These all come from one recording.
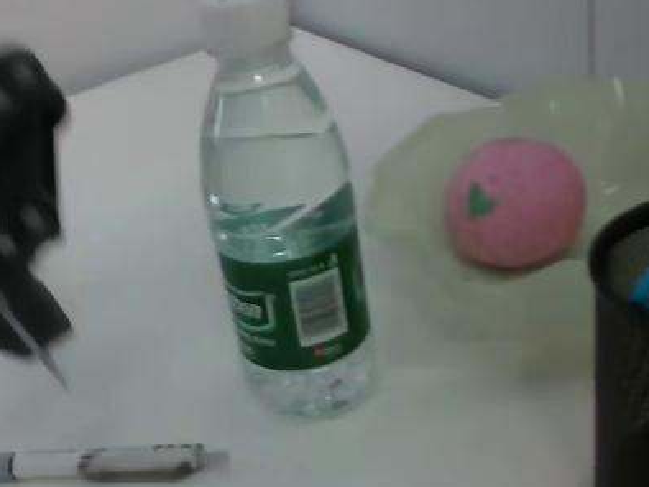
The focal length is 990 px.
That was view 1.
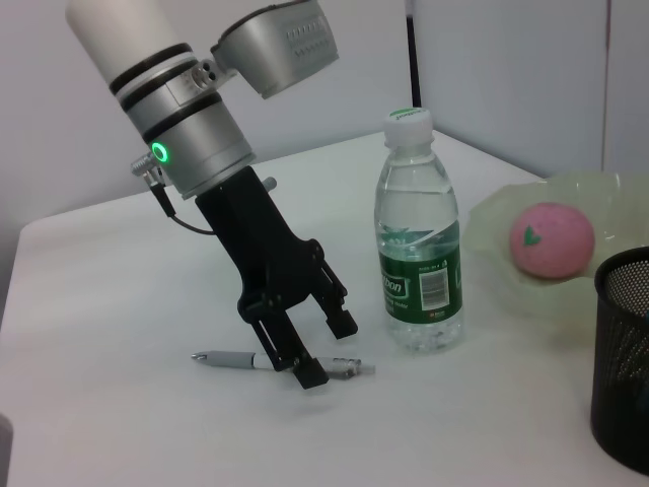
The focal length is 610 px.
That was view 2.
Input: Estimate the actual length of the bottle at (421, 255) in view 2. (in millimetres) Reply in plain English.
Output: The span of the bottle at (421, 255) in view 2 along its longest direction is 181 millimetres.
